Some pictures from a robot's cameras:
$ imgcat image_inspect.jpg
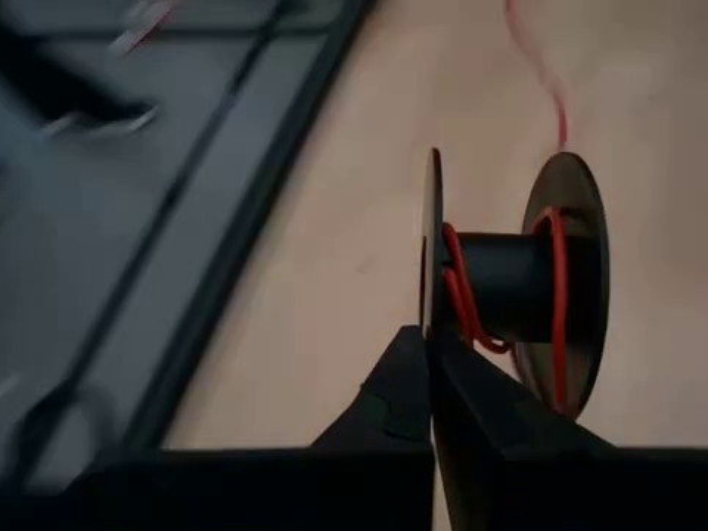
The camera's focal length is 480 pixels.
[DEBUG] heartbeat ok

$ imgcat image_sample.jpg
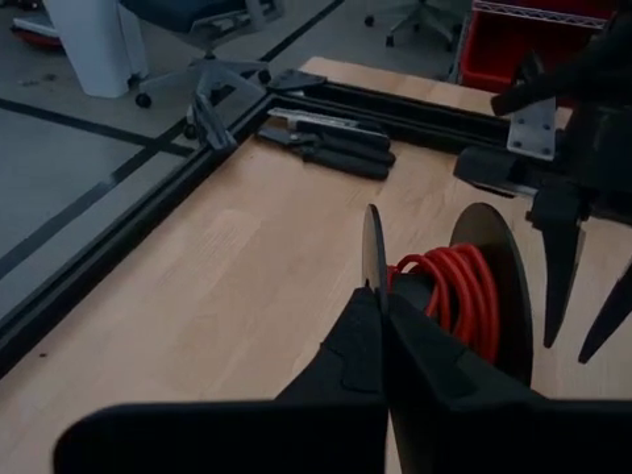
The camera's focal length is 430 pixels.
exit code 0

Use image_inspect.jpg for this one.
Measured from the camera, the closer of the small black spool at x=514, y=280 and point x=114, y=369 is the small black spool at x=514, y=280.
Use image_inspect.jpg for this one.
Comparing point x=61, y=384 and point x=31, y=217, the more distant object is point x=31, y=217.
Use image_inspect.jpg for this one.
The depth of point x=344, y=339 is twelve inches.
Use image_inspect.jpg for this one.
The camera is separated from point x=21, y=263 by sixty-five inches.
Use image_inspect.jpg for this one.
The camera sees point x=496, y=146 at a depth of thirteen inches.
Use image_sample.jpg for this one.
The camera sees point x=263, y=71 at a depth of eighty-nine inches.
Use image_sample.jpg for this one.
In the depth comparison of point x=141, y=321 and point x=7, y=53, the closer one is point x=141, y=321.
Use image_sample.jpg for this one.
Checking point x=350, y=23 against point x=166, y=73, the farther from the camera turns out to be point x=350, y=23.
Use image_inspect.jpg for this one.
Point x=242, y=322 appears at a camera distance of thirteen inches.
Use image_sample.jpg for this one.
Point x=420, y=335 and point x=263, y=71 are ninety-four inches apart.
